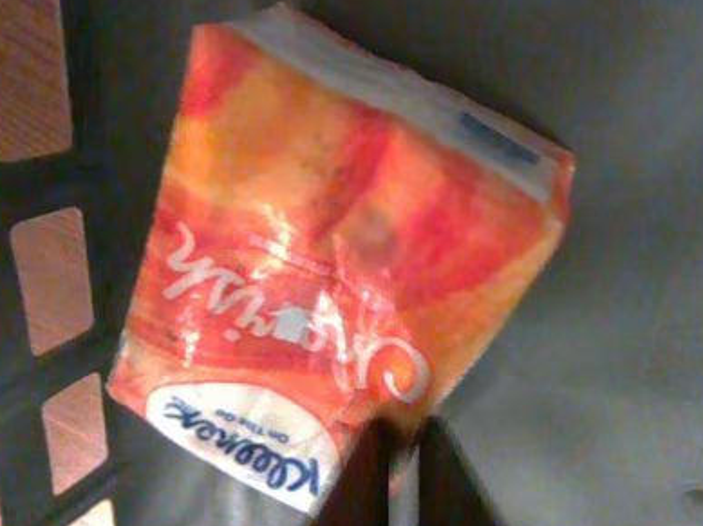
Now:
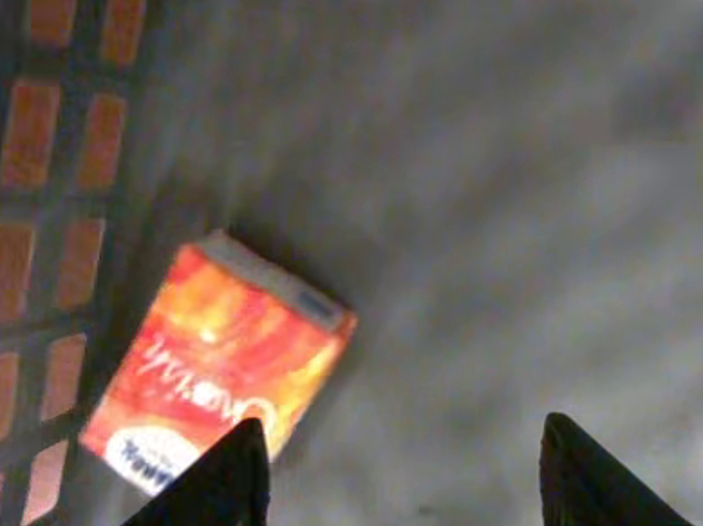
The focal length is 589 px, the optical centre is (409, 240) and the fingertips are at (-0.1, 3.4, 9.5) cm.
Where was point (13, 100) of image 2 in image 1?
out of view
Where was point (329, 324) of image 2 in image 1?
[538, 184]
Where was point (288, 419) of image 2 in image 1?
[453, 372]
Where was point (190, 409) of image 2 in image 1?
[274, 351]
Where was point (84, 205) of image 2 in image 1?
out of view
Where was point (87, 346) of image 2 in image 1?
[87, 227]
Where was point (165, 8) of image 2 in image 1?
out of view
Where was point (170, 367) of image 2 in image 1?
[221, 286]
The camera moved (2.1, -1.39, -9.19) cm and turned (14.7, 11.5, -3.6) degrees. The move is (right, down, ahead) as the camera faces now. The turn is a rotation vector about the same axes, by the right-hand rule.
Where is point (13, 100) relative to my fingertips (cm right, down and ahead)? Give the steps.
In image 1: out of view, so can't triangulate
Depth ~ 14.0 cm
Right of the camera = (x - centre x) * depth / focal length = (13 - 409) * 14.0 / 589 = -9.4 cm
Down from the camera = (y - centre y) * depth / focal length = (100 - 240) * 14.0 / 589 = -3.3 cm
Offset = (right, down, depth) - fingertips = (-9.4, -3.3, 14.0) - (-0.1, 3.4, 9.5) = (-9.3, -6.7, 4.5) cm
If I closed now, would that point be between the fingertips? no
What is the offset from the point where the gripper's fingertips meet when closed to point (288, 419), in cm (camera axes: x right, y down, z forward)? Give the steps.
In image 1: (453, 372)
Lens distortion: small
Without the rotation = (453, 372) rotated by (-14.7, -11.5, 3.6) degrees = (318, 545)
Shift in y = 545 - 419 = 126 px
Pixels from centre = 545 - 240 = 305 px
Depth = (focal length * move down - pixels from centre * move ahead) / shift = (589 * (-1.39) - 305 * (-9.19)) / 126 = (-818.71 - (-2802.95)) / 126 = 1984.24 / 126 = 15.7 cm
Right of the camera = (x - centre x) * depth / focal length = (288 - 409) * 15.7 / 589 = -3.2 cm
Down from the camera = (y - centre y) * depth / focal length = (419 - 240) * 15.7 / 589 = 4.8 cm
Offset = (right, down, depth) - fingertips = (-3.2, 4.8, 15.7) - (-0.1, 3.4, 9.5) = (-3.1, 1.4, 6.2) cm
If I closed now, would that point be between the fingertips? no
